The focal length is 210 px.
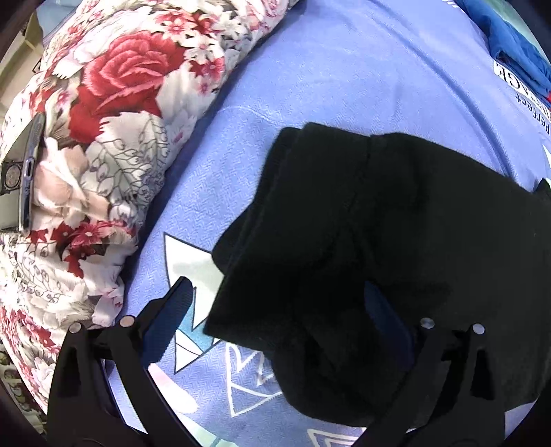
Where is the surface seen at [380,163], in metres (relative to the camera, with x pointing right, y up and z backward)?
(0.073, 0.041, -0.133)

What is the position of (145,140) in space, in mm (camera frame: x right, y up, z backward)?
(-101, 64, -133)

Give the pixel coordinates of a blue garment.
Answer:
(509,44)

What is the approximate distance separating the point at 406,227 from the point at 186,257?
166 millimetres

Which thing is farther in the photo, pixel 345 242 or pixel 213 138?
pixel 213 138

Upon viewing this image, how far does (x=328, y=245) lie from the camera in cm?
12.3

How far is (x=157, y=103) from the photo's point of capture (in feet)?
0.438

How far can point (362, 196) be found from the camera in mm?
130

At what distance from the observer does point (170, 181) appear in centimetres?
17.9

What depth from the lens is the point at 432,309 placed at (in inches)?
4.03

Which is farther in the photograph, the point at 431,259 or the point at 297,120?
the point at 297,120

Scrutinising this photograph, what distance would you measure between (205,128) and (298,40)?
0.575ft

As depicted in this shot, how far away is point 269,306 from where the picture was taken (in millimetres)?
119

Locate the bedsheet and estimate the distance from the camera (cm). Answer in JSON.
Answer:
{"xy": [327, 75], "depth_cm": 17.8}

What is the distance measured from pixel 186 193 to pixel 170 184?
0.024 m

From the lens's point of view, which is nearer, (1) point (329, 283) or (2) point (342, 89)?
(1) point (329, 283)

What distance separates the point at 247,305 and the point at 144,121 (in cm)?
15.6

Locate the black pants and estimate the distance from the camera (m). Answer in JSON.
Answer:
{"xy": [379, 247], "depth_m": 0.122}

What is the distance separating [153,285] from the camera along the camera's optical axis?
0.160 metres

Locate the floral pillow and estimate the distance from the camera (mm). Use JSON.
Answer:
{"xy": [114, 113], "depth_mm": 113}

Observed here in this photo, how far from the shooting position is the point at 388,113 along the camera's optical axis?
15.8 centimetres
